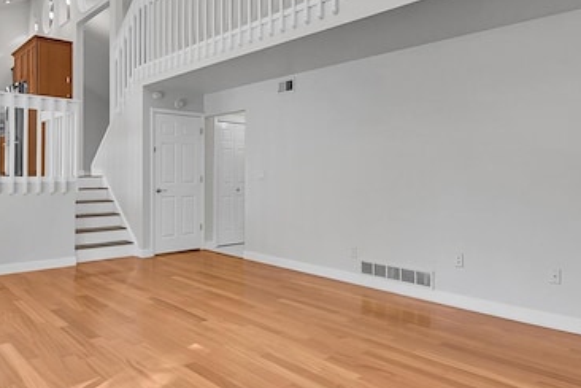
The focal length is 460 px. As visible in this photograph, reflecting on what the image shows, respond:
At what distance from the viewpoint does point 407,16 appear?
149 inches

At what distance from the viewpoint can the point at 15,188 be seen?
524 centimetres

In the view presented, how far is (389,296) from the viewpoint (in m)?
4.75

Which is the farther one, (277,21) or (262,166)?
(262,166)

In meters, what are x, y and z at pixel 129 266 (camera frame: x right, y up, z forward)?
(-2.11, -0.94, 5.85)

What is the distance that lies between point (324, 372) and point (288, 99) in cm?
384

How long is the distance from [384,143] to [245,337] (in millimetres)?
2581

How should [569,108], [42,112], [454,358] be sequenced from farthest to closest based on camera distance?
[42,112], [569,108], [454,358]

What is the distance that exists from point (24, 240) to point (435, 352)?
472cm

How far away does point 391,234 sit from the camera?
4.93 m

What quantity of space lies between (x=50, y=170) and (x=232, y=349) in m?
3.81

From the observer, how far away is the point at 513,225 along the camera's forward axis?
4132mm

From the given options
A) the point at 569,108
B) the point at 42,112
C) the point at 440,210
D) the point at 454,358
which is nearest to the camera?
the point at 454,358

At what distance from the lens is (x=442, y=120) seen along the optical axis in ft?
14.9

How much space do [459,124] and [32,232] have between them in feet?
16.3

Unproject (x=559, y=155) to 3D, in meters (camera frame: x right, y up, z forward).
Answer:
(2.09, 0.31, 3.90)

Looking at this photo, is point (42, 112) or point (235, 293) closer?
point (235, 293)

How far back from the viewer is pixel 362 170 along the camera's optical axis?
516 centimetres

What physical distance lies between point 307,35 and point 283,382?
296cm

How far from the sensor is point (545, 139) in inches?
156

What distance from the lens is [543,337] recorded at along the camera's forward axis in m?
3.69

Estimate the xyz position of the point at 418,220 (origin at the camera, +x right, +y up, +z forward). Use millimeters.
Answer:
(1226, -249, 4723)

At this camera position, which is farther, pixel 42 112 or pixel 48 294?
pixel 42 112
